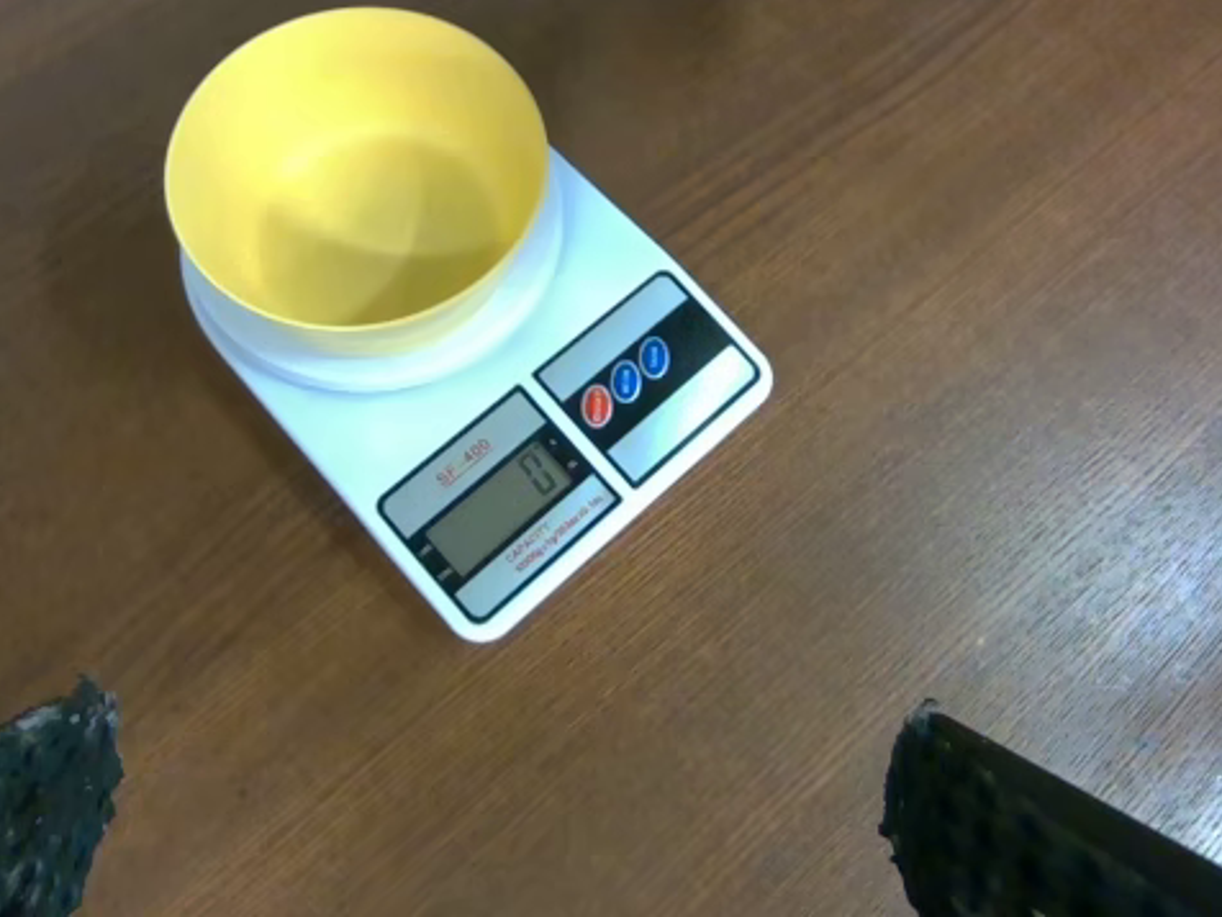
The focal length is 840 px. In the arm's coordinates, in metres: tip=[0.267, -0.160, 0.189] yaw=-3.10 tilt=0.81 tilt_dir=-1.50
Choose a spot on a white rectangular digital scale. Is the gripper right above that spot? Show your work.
White rectangular digital scale: at (491, 417)
Where the gripper would land: (524, 758)
Error right in the image ≈ -0.012 m
Error up in the image ≈ 0.115 m
Image right, in the arm's axes = (cos(yaw), sin(yaw)) = (cos(-3.10), sin(-3.10)) = (-0.999, -0.042)
Image up, in the arm's axes = (-sin(yaw), cos(yaw)) = (0.042, -0.999)
Move = error right × image right + error up × image up = -0.012 × (-0.999, -0.042) + 0.115 × (0.042, -0.999) = (0.017, -0.114) m
Target = tip + move = (0.267, -0.160) + (0.017, -0.114) = (0.284, -0.274) m
Distance to move = √(0.017² + (-0.114)²) = 0.115 m
Lined up (within 0.02 m)? 0.115 ≥ 0.02, so no
